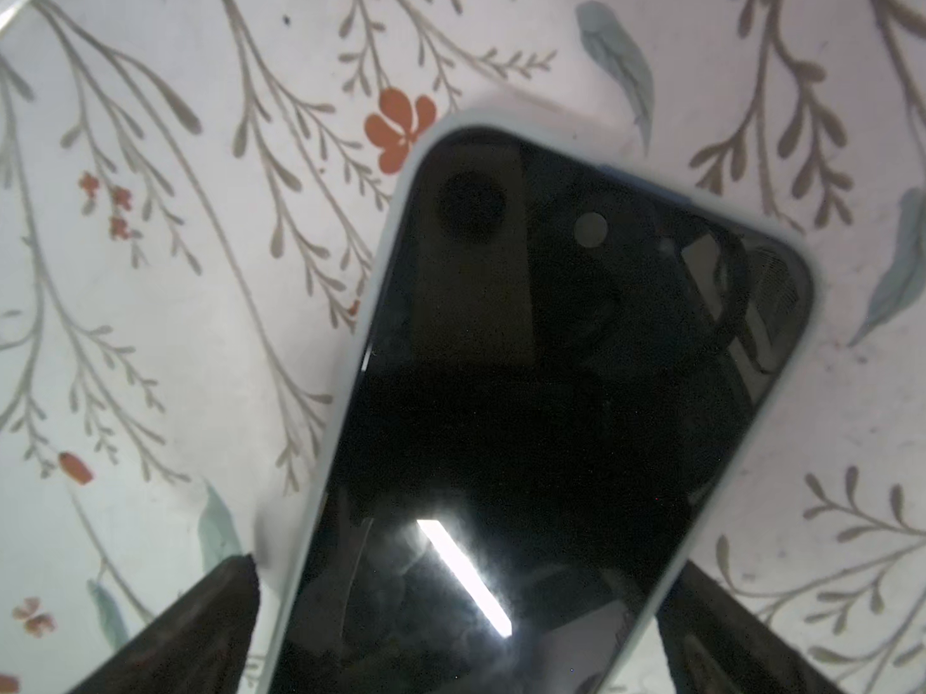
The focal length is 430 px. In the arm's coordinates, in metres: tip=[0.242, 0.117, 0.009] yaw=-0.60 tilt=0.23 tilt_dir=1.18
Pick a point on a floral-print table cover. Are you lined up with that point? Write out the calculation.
Floral-print table cover: at (79, 290)
Spot straight below the gripper: (462, 577)
Error right in the picture ≈ -0.076 m
Error up in the picture ≈ 0.060 m
Picture right, in the arm's axes = (cos(yaw), sin(yaw)) = (cos(-0.60), sin(-0.60)) = (0.825, -0.565)
Picture up, in the arm's axes = (-sin(yaw), cos(yaw)) = (0.565, 0.825)
Move = error right · picture right + error up · picture up = -0.076 · (0.825, -0.565) + 0.060 · (0.565, 0.825) = (-0.029, 0.092) m
Target = tip + move = (0.242, 0.117) + (-0.029, 0.092) = (0.213, 0.209) m
Length of the move = √((-0.029)² + 0.092²) = 0.096 m
Lined up (within 0.02 m)? 0.096 ≥ 0.02, so no
